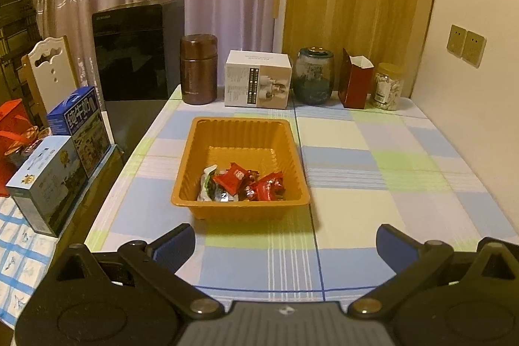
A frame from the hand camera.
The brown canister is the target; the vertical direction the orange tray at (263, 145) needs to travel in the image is up.
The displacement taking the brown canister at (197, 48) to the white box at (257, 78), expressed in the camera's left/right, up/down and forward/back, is 0.16 meters to the right, 0.08 meters down and 0.05 meters forward.
